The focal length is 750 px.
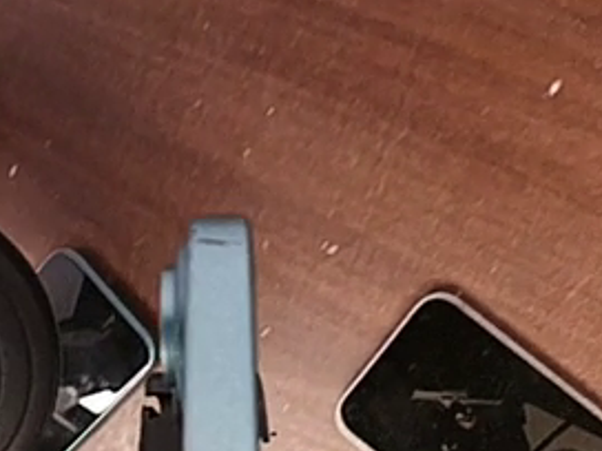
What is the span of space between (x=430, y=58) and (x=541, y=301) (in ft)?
0.355

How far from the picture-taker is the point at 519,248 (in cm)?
29.4

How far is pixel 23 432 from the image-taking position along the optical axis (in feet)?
0.724

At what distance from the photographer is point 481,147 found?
29.7 cm

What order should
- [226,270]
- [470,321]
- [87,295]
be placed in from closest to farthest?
[226,270] → [470,321] → [87,295]

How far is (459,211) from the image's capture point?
0.300m

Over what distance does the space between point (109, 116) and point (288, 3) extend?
9.7 cm

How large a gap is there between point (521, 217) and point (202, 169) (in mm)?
137

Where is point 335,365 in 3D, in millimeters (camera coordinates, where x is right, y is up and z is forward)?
(15, -59, 313)

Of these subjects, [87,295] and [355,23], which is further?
[87,295]

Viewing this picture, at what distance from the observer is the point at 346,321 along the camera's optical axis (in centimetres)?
31.2

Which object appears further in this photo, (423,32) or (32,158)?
(32,158)

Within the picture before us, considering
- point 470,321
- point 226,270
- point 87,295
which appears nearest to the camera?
point 226,270

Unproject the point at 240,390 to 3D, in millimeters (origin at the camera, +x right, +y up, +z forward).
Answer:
(-6, -17, 78)

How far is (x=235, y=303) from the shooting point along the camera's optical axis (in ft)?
0.272

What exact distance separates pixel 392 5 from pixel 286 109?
63 millimetres

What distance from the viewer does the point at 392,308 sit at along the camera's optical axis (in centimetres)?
30.7

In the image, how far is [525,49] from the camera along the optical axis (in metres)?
0.291

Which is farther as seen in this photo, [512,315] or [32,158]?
[32,158]

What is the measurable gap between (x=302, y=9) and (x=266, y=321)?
134mm

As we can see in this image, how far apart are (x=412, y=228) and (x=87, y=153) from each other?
0.499ft

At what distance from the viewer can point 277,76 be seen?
0.315m

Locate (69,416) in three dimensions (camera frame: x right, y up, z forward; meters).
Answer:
(-0.107, -0.092, 0.335)
